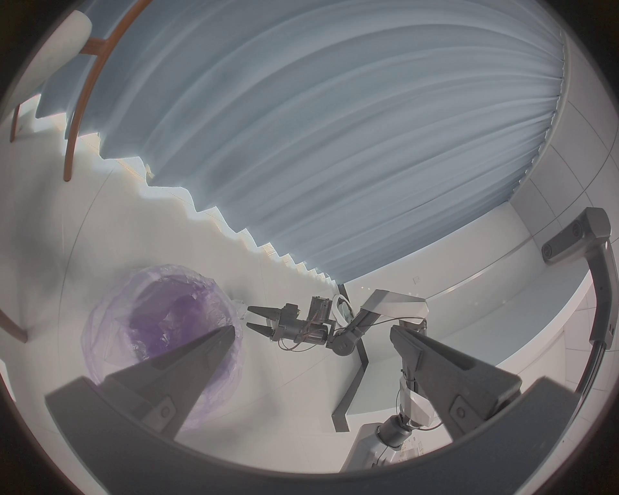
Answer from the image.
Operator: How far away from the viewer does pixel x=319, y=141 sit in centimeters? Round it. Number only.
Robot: 55
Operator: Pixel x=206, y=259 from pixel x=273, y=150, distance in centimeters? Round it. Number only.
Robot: 47
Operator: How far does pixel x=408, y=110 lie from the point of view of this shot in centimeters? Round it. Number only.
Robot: 44
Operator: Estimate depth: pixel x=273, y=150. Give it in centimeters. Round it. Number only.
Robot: 47
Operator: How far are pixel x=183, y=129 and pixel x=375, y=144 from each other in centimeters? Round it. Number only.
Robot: 64
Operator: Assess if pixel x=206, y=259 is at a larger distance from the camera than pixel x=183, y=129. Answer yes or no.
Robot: yes
